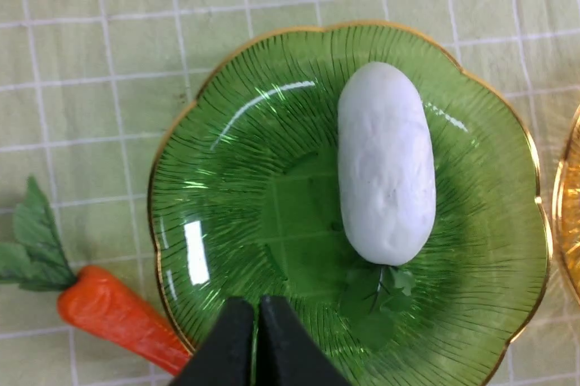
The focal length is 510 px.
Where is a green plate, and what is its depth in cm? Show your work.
Pixel: (233, 185)
Opposite edges: (159, 150), (548, 261)
Apparent size = √((548 − 159)² + (261 − 150)²) = 405 px
Real size ≈ 24.7 cm
Depth = focal length × real size ÷ apparent size = 510 × 24.7 ÷ 405 = 31.1 cm
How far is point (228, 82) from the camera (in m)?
0.307
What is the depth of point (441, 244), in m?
0.347
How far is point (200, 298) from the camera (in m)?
0.313
